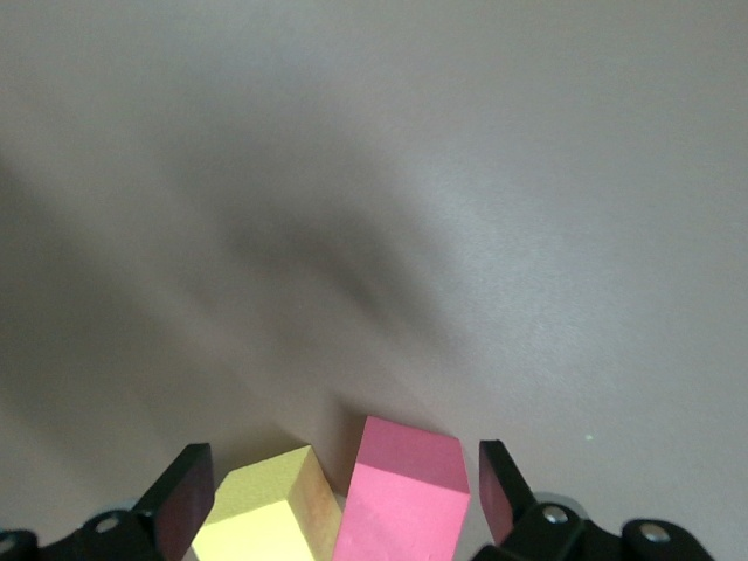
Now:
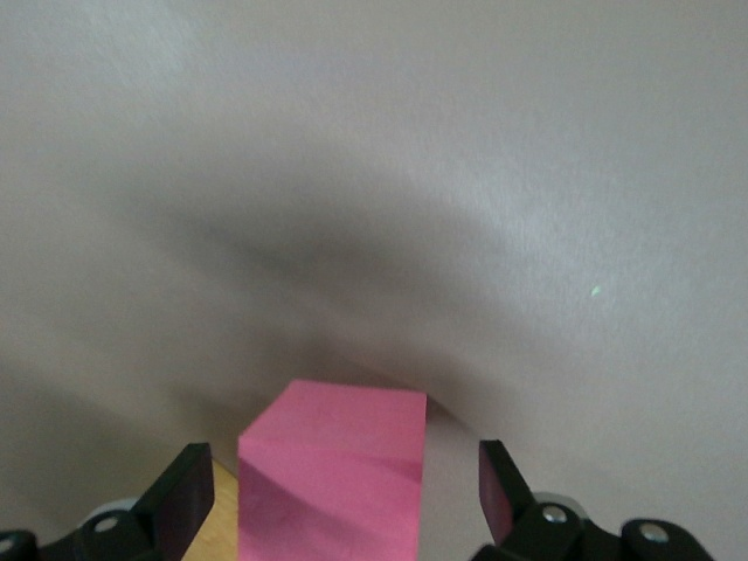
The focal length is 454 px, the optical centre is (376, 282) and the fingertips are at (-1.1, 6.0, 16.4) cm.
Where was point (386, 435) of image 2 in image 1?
[442, 471]
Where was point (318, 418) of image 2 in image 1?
[396, 454]
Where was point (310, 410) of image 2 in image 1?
[389, 446]
